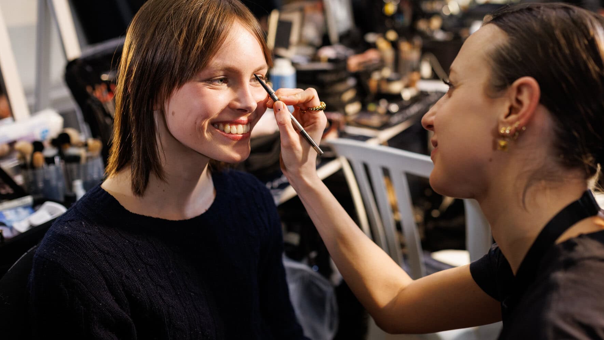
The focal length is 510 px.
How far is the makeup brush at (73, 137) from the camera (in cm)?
141.4
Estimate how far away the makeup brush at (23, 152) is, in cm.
131.6
